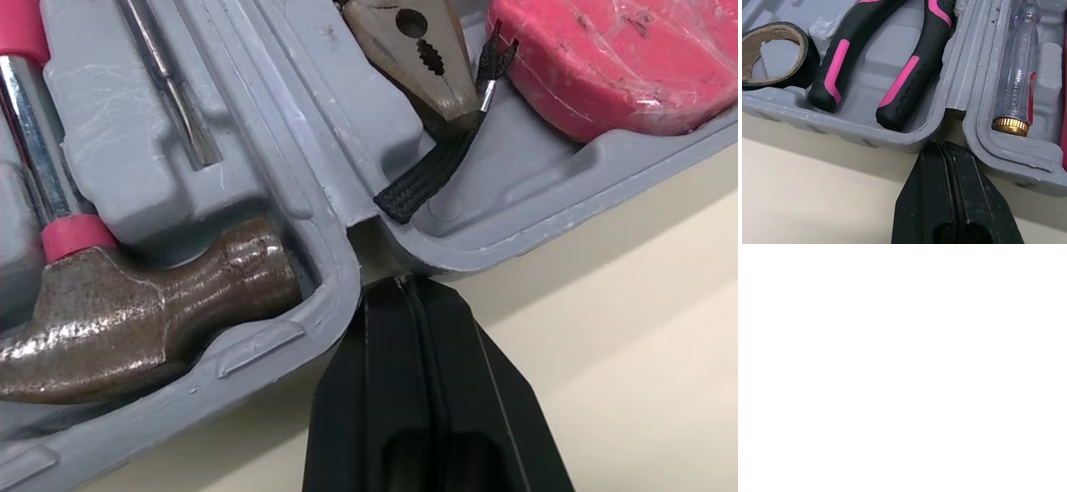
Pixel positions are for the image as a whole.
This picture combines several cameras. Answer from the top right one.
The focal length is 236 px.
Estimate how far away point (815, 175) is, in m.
0.100
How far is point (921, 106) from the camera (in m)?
0.096
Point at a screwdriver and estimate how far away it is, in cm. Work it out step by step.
Location: (1016, 71)
Opposite edges: (1005, 55), (1037, 60)
Size in pixels = √((1037 - 1005)² + (60 - 55)²) = 32 px
True size ≈ 1.4 cm
Distance = focal length · true size / size in pixels = 236 · 1.4 / 32 = 10.3 cm
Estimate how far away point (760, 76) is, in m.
0.110
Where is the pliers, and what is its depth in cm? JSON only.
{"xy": [907, 82], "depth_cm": 9.1}
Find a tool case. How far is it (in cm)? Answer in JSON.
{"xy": [878, 133], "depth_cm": 8.2}
